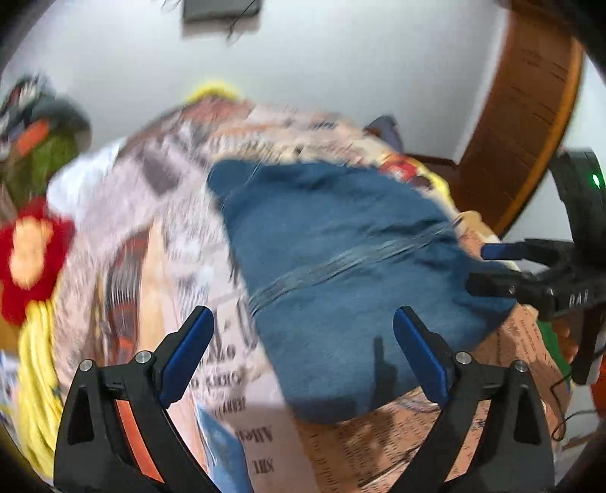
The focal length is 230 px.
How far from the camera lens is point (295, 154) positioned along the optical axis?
0.38m

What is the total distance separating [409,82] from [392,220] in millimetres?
1650

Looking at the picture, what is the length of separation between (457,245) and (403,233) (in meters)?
0.06

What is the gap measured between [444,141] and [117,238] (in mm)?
2335

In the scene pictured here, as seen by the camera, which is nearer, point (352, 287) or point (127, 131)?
point (352, 287)

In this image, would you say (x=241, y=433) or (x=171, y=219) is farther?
(x=171, y=219)

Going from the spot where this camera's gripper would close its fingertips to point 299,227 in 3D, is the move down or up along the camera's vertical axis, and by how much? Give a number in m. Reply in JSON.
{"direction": "up", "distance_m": 0.050}

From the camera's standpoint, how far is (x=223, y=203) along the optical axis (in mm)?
261

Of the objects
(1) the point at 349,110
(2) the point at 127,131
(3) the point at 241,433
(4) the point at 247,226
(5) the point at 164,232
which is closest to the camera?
(3) the point at 241,433

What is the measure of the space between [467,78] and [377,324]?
2217 mm

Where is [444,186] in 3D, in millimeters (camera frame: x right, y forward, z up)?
(339, 479, 141)

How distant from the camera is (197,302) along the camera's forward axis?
0.804 ft

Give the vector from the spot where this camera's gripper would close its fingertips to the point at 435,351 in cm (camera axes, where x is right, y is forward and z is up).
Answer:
(4.9, -6.0, -0.5)

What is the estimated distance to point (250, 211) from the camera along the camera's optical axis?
243 mm

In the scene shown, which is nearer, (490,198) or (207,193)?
(207,193)

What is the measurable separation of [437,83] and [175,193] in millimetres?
1900

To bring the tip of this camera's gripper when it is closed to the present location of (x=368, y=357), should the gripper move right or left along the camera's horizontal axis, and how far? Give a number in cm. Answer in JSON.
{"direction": "right", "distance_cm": 4.7}

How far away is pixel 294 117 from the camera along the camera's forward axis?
0.59 meters

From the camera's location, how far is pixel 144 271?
10.20 inches

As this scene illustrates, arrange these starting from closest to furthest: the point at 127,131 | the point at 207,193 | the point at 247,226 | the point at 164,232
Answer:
the point at 247,226
the point at 164,232
the point at 207,193
the point at 127,131

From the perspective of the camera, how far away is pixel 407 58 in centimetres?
108.0

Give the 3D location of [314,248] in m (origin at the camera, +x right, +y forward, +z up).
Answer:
(0.010, 0.205, -0.004)

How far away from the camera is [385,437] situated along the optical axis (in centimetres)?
15.3

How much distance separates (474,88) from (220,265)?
7.734 feet

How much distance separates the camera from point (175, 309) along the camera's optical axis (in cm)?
24.2

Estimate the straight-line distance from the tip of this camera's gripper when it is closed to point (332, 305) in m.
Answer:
0.05

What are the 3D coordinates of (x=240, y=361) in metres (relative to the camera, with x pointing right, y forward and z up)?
(-0.063, 0.207, -0.117)
